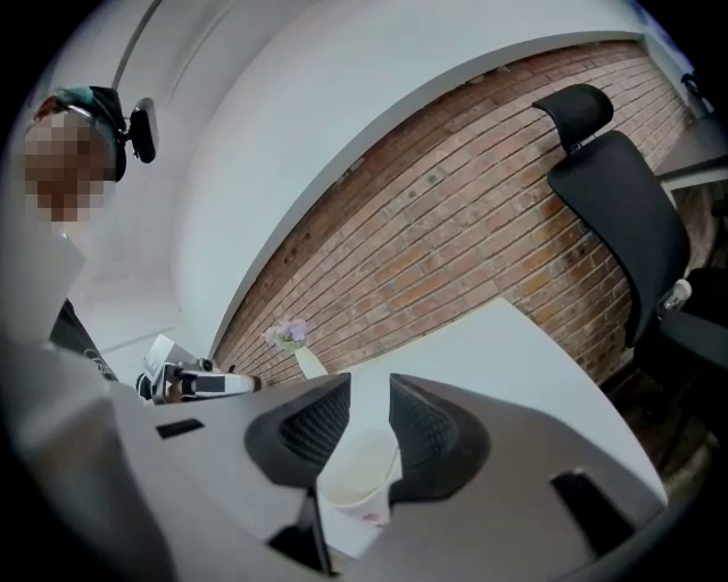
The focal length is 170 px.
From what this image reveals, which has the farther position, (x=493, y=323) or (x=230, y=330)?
(x=230, y=330)

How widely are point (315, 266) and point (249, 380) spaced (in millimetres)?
661

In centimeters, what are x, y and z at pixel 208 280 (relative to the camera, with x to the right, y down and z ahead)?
(-123.9, -7.7, 107.8)

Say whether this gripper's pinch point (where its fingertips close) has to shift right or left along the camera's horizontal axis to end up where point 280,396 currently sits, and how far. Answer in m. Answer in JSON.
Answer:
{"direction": "left", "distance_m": 0.034}

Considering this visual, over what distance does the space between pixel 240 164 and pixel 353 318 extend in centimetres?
104.9

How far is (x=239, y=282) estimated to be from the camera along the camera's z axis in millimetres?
853

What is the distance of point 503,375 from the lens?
0.238 m

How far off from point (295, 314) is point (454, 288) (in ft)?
2.597

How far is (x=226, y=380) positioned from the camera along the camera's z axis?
0.504 ft

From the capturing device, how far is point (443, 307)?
1.904 ft

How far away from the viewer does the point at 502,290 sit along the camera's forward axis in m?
0.486

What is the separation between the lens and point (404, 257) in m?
0.606

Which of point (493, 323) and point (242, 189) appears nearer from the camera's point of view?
point (493, 323)

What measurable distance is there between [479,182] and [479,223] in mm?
140

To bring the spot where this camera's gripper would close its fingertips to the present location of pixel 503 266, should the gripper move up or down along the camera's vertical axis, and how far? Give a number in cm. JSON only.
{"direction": "up", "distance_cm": 12.9}

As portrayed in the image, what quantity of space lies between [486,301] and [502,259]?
0.150 meters

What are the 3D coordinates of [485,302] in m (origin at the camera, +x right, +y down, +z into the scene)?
(0.406, 0.044, 0.517)

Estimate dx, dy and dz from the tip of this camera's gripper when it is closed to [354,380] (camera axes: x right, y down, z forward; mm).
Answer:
(-38, 302, 523)

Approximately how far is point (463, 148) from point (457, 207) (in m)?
0.221

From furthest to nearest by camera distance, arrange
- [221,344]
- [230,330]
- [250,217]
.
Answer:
[221,344] → [230,330] → [250,217]

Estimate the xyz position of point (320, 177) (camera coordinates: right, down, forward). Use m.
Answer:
(-0.165, -0.406, 0.547)

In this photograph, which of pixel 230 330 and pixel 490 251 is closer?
pixel 490 251

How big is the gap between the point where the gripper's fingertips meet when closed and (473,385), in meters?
0.298

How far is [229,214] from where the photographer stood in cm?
80.4

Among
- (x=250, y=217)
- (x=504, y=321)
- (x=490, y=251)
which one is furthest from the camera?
(x=250, y=217)

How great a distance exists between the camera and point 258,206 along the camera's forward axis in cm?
68.0

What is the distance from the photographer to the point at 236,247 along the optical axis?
81.4 centimetres
